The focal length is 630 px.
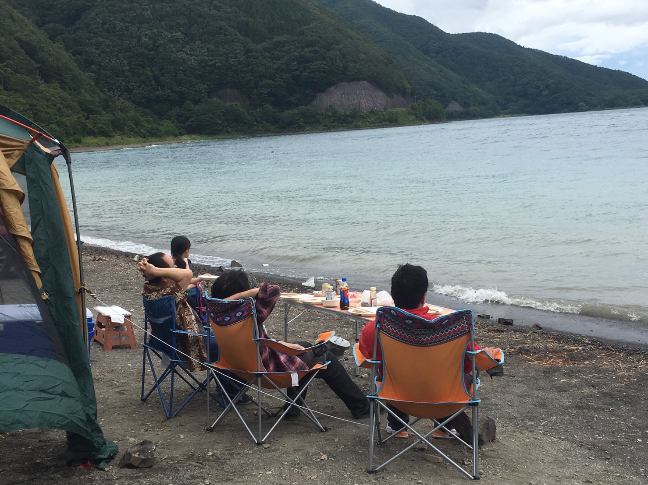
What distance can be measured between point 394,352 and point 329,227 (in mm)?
13404

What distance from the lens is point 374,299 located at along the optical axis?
16.3 ft

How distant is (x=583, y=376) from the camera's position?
534 centimetres

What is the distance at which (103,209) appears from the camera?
2331cm

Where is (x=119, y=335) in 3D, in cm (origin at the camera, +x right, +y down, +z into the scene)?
(-196, 89, 606)

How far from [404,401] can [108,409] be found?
2.26m

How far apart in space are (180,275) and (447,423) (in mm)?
2057

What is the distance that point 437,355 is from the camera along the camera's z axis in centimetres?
330

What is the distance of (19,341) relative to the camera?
3.31m

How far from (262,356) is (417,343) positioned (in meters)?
1.05

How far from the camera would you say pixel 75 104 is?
7775cm

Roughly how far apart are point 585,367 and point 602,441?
5.84 ft

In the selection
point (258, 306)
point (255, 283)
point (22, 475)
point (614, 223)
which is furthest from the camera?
point (614, 223)

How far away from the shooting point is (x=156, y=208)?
74.2ft

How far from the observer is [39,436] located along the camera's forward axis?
388 cm

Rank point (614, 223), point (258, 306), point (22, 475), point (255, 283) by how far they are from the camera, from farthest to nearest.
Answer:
point (614, 223) > point (255, 283) > point (258, 306) > point (22, 475)

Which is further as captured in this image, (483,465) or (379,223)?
(379,223)

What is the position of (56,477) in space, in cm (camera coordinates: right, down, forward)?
(-141, 124, 331)

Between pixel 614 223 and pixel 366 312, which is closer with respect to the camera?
pixel 366 312

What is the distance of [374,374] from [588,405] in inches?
80.6

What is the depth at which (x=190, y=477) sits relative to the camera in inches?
131

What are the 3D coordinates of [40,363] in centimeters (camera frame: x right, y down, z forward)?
(-151, 64, 336)

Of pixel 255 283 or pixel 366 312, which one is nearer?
pixel 366 312
